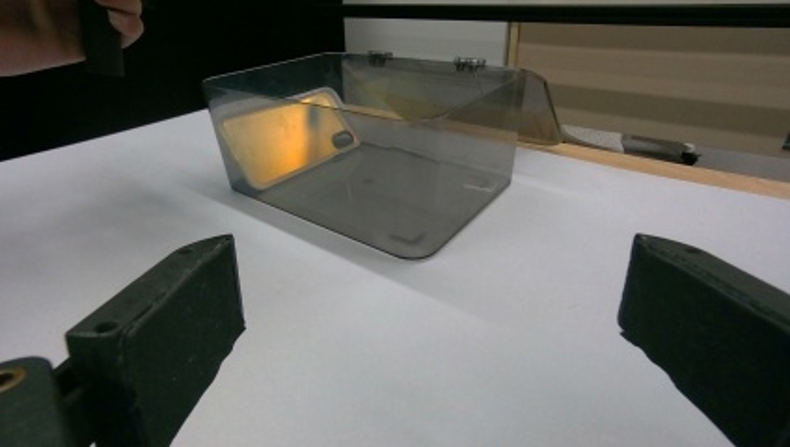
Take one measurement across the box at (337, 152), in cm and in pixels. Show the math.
Actual span ~ 25.1 cm
Endpoints: (220, 145), (512, 163)
Span in the image = sqrt((512 - 220)**2 + (163 - 145)**2) = 293 px
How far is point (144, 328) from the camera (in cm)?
6.0
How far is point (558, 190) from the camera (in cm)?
35.8
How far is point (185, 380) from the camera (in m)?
0.071
